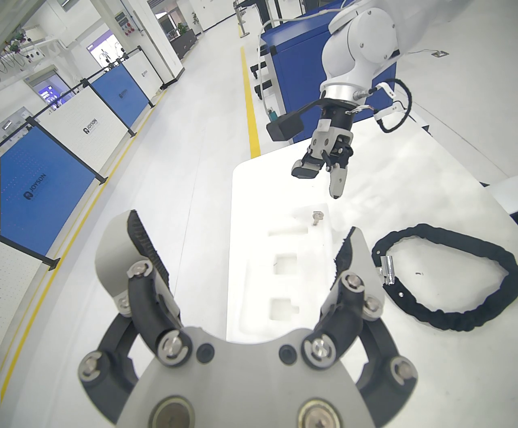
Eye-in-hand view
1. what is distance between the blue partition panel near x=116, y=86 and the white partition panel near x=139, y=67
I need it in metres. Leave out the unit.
1.194
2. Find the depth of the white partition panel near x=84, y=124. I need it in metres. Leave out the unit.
2.865
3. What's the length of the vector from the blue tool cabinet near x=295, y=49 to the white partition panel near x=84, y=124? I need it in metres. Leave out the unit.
3.470
